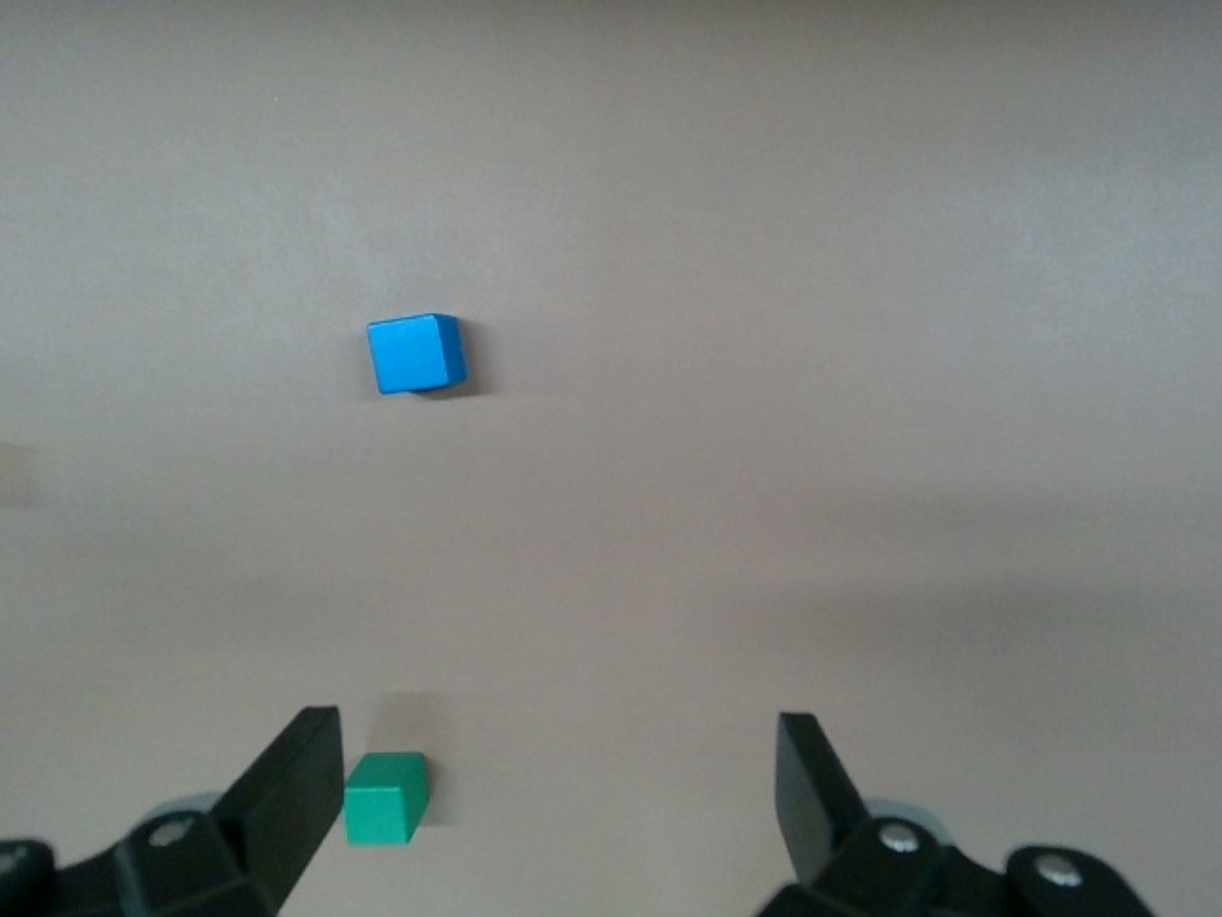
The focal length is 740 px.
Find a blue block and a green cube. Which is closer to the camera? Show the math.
Blue block: at (417, 352), depth ≈ 49.9 cm
Green cube: at (388, 784), depth ≈ 56.1 cm
Comparison: 49.9 < 56.1
Answer: blue block
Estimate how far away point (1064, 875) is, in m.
0.09
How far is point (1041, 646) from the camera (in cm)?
55.9
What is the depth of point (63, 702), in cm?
61.4
